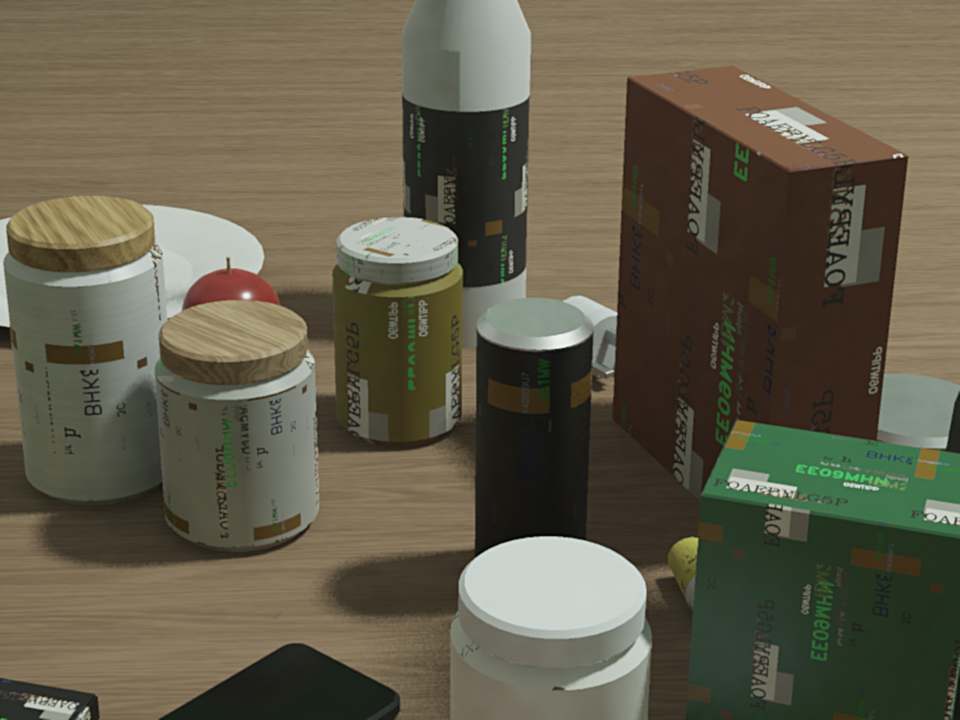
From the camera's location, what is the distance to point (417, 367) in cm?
97.2

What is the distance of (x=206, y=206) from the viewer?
134.1 cm

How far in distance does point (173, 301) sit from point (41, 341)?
0.857 feet

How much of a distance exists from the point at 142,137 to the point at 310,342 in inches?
17.36

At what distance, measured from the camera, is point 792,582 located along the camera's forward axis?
0.605m

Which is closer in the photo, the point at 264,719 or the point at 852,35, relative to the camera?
the point at 264,719

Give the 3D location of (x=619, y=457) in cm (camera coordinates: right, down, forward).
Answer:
(7.6, 5.3, 98.6)

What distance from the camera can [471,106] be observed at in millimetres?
1051

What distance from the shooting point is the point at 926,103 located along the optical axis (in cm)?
159.4

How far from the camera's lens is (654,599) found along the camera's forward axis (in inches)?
33.72

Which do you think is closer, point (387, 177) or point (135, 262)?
point (135, 262)

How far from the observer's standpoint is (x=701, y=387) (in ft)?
3.018

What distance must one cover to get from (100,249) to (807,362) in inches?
13.45

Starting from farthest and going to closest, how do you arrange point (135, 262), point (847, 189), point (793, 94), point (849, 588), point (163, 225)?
1. point (793, 94)
2. point (163, 225)
3. point (135, 262)
4. point (847, 189)
5. point (849, 588)

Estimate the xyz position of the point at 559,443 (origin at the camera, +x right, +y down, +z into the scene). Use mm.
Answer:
(36, 38, 822)

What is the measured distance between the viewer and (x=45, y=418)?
911 mm

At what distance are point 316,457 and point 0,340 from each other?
0.309 metres

